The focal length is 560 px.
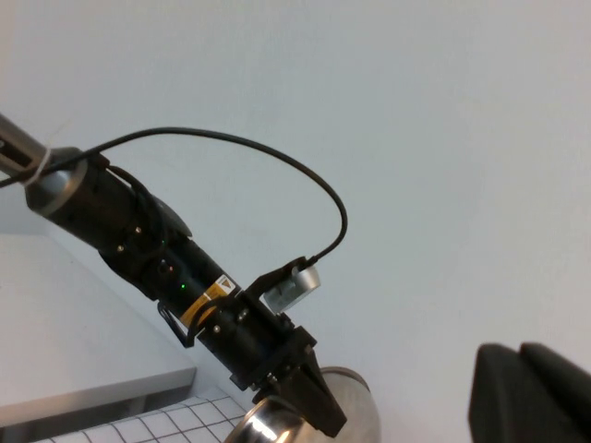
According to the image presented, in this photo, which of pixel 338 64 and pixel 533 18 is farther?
pixel 338 64

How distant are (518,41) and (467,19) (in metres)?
0.056

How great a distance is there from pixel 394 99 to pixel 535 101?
14.3 cm

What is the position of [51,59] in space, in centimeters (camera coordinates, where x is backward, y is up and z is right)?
(-98.1, 30.2, -42.1)

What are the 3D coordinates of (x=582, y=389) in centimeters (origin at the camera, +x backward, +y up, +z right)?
(-9.5, -2.6, 4.8)

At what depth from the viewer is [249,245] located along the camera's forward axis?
0.765 meters

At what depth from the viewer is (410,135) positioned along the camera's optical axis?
1.962ft

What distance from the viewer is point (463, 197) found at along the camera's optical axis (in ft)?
1.875

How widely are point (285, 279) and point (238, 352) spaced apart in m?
0.095

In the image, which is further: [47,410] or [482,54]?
[47,410]

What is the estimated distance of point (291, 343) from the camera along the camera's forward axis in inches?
16.90

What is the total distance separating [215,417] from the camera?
803 millimetres

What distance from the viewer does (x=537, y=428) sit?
84 millimetres

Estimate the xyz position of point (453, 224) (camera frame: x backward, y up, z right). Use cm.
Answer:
(-58.2, 0.9, 16.6)

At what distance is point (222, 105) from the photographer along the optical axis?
755 mm

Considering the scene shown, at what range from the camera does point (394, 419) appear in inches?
25.35

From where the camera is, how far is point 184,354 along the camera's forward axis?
937mm

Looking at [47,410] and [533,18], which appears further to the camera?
[47,410]

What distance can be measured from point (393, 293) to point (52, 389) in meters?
0.472

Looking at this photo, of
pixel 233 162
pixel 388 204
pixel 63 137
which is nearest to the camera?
pixel 388 204

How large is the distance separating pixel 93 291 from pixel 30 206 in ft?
2.311

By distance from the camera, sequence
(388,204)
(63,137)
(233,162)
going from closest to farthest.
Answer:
(388,204)
(233,162)
(63,137)

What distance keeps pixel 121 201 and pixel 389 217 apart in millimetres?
314
